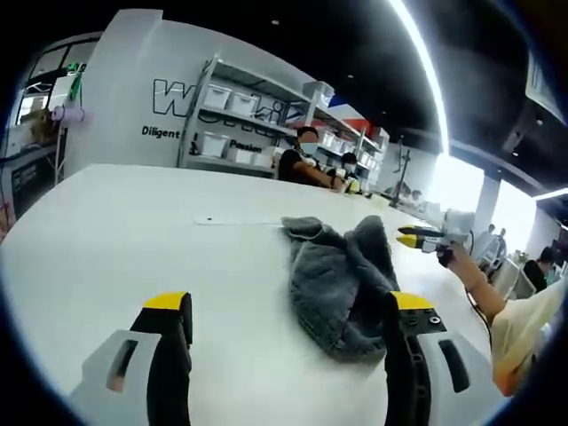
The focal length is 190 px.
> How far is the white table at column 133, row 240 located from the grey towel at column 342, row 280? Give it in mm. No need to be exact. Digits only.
296
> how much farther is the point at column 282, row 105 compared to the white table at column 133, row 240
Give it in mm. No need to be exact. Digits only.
2605
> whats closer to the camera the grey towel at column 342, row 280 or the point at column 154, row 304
point at column 154, row 304
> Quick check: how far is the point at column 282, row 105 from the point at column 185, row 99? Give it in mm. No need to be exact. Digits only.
1617
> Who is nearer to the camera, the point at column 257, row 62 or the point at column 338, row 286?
point at column 338, row 286
